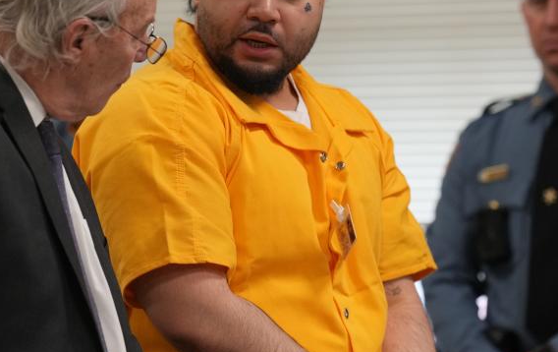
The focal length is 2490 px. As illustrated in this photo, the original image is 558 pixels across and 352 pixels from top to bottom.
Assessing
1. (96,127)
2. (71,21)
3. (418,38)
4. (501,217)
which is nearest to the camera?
(71,21)

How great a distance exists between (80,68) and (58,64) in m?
0.04

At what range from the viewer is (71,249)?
296 cm

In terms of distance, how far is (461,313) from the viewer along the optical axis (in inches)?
241

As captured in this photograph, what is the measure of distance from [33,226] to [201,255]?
1.64ft

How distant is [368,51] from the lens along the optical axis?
291 inches

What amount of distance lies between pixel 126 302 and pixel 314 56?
3.95 meters

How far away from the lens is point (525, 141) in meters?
6.32

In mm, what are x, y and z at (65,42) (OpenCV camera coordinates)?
(-261, -163, 3038)

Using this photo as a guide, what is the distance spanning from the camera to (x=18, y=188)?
2.88 m

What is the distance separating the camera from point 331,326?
3.67 metres

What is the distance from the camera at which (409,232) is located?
4130mm

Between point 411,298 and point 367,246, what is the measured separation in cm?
32

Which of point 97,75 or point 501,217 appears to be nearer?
point 97,75

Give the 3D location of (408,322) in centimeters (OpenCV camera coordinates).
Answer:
(21, 24, 405)

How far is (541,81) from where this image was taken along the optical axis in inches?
254

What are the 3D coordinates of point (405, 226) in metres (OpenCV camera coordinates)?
(0.21, 0.08, 4.13)

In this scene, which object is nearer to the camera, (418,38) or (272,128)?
(272,128)

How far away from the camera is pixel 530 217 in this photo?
6.12 m

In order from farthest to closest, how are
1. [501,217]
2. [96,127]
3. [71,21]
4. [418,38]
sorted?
[418,38], [501,217], [96,127], [71,21]

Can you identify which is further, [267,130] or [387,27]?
[387,27]

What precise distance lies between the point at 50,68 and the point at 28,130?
0.34ft

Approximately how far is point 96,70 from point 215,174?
402 mm
